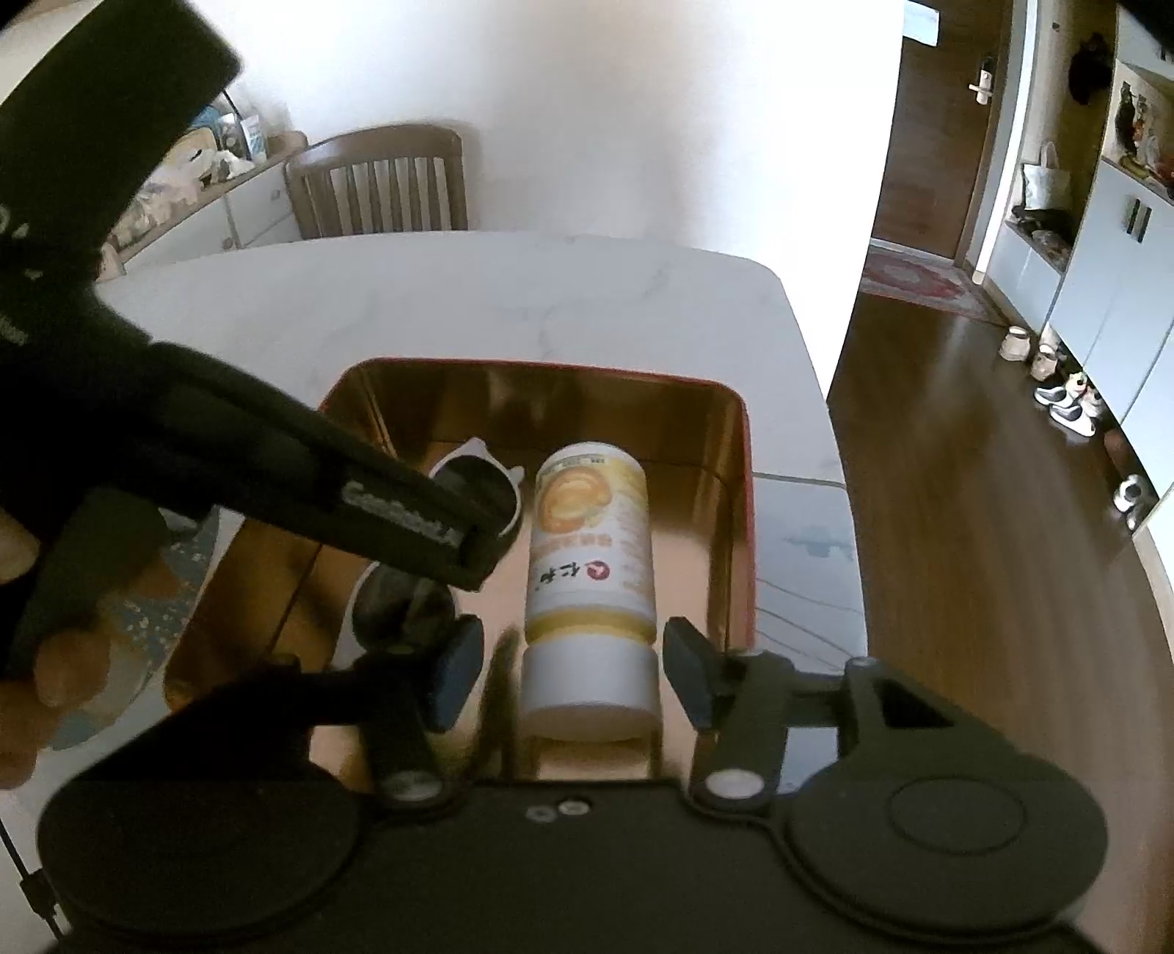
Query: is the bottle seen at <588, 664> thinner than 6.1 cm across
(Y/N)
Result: Y
